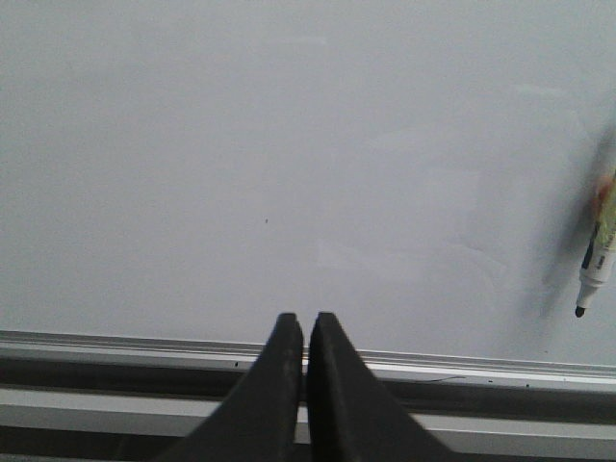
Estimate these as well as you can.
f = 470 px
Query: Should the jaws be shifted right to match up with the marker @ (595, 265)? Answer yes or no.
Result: yes
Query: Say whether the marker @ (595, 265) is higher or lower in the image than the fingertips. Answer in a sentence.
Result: The marker @ (595, 265) is higher in the image.
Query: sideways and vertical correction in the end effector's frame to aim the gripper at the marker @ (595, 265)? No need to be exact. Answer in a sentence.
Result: Aligning the claw with the marker @ (595, 265) in the end effector's frame takes 16 cm to the right and 5 cm down.
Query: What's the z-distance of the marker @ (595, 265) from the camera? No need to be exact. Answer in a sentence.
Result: The marker @ (595, 265) sits 27 cm from the camera.
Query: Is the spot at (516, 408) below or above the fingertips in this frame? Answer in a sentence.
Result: The spot at (516, 408) appears below the fingertips in the frame.
